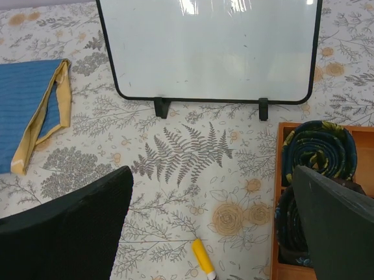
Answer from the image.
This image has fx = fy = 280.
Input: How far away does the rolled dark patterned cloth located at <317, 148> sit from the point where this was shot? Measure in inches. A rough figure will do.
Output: 13 in
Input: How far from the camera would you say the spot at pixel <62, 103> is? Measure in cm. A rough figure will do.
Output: 50 cm
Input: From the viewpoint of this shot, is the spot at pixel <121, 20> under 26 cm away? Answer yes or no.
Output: no
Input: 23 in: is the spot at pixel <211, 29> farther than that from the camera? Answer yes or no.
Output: no
